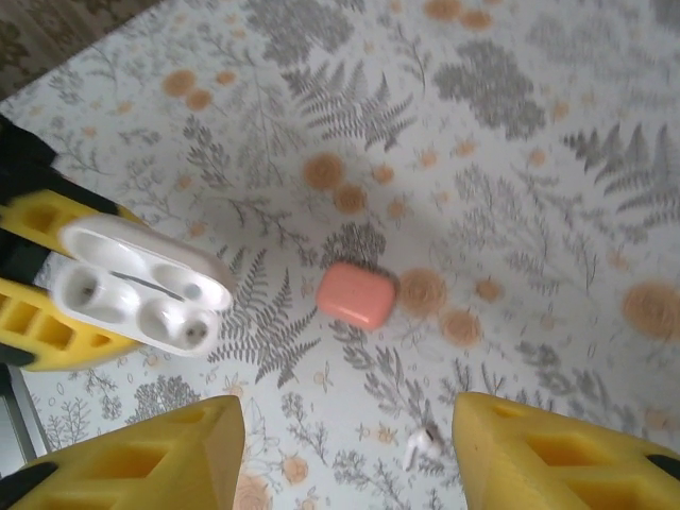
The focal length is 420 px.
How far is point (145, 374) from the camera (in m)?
0.342
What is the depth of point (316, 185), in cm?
38.8
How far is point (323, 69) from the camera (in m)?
0.443
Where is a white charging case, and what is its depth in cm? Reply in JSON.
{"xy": [138, 284], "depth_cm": 14.9}
